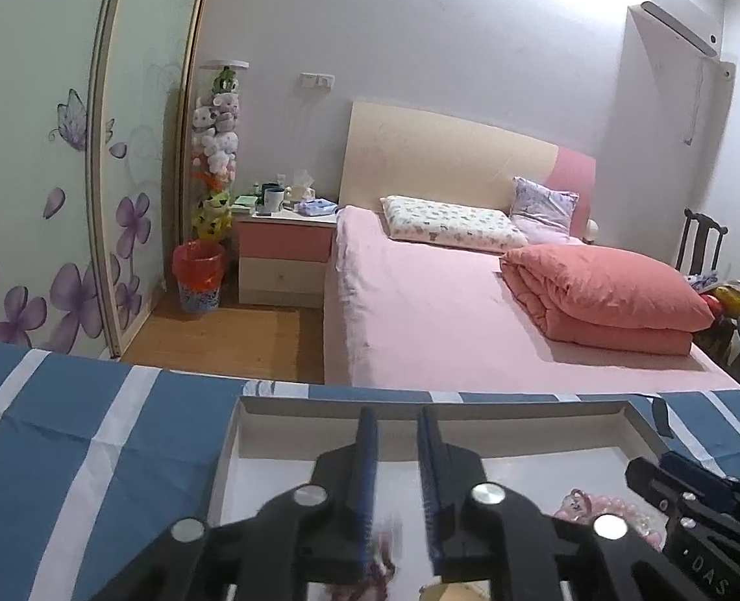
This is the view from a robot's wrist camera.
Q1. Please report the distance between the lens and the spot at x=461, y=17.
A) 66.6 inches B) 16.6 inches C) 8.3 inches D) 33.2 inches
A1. A) 66.6 inches

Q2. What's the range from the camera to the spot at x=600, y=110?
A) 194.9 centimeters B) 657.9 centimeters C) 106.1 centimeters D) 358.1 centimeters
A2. A) 194.9 centimeters

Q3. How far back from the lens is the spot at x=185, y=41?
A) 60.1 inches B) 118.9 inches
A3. A) 60.1 inches

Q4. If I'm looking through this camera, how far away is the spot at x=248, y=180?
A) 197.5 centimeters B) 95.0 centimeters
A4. A) 197.5 centimeters

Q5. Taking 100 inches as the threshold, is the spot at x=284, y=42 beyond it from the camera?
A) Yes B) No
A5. B) No

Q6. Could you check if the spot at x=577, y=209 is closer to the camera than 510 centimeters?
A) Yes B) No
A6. A) Yes

